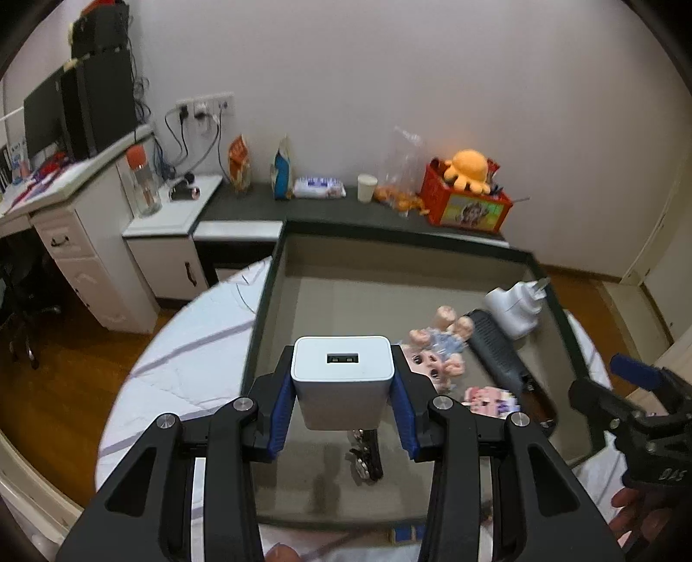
Which lies at the greater depth: the spot at x=543, y=371 or the spot at x=323, y=442?
A. the spot at x=543, y=371 B. the spot at x=323, y=442
A
Which lies at the greater depth: the spot at x=378, y=483 or the spot at x=140, y=211?
A. the spot at x=140, y=211 B. the spot at x=378, y=483
A
Would you say the spot at x=182, y=130 sits under 0.44 m away from the camera?
A. No B. Yes
A
Not the pixel distance, the real one: how far is the spot at x=323, y=442 from the spot at x=543, y=371?
A. 0.23 m B. 0.40 m
A
How far does the camera sit from the spot at x=123, y=293?
A. 1.35 m B. 0.23 m C. 0.74 m D. 0.41 m
C
Work out how far the spot at x=210, y=251 is from the camera's viewpoint.
A. 0.83 m B. 0.48 m
A
What is the direct line distance between the spot at x=182, y=130 and the spot at x=378, y=483?
A. 1.19 m B. 0.58 m C. 0.14 m D. 0.28 m
A
what is distance between the spot at x=210, y=251 and the spot at x=123, y=293
A. 0.75 m B. 0.40 m C. 2.68 m D. 1.42 m
B
